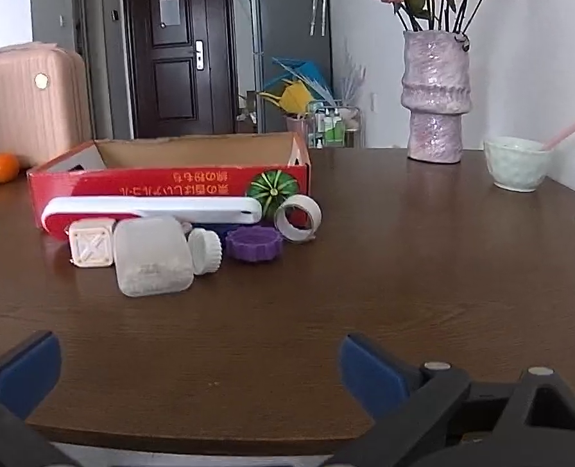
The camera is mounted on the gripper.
Who is nearer to the camera, the spot at x=141, y=330 or the spot at x=115, y=0?
The spot at x=141, y=330 is nearer the lens.

Find a tape roll. Give the pixel, then the depth in cm. (Use "N/A" if it's out of view.)
x=299, y=218, 50.4 cm

Which has more distance from the camera: the spot at x=551, y=12 or the spot at x=340, y=138?
I think the spot at x=340, y=138.

How far into the scene is the cream cube located at x=92, y=244, counting from the camera, in cm? (Use "N/A" if it's out of view.)
41.8 cm, roughly.

Where in the image do you see a purple ribbed lid, and how far from the camera (in cm)? (Use "N/A" if it's out of view.)
x=254, y=244, 42.8 cm

